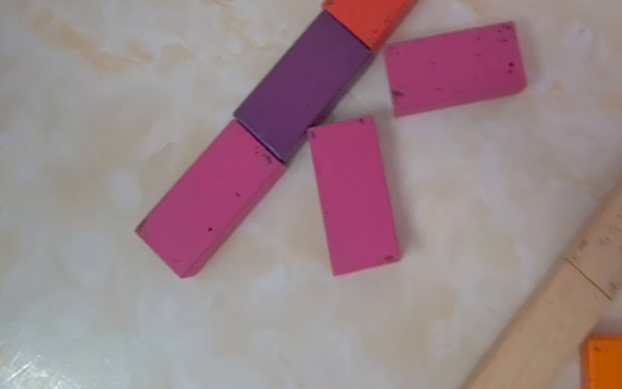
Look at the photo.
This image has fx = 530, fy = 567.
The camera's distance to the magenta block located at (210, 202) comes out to 239 millimeters.
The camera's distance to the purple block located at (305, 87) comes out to 236 millimeters.
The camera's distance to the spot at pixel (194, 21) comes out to 262 millimeters.
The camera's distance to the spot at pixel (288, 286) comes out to 246 millimeters.
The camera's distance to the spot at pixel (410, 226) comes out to 237 millimeters.
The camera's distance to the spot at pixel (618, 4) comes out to 224 millimeters.
